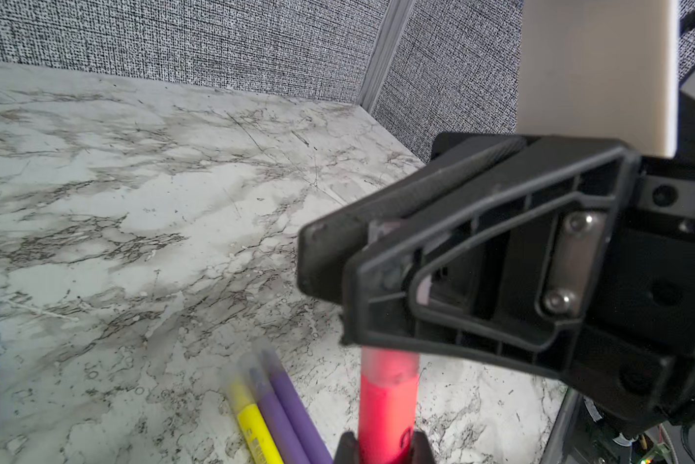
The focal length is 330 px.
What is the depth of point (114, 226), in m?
0.30
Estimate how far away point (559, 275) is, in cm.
9.0
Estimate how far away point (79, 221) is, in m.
0.29
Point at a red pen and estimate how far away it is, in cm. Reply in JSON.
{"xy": [388, 399], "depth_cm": 8.2}
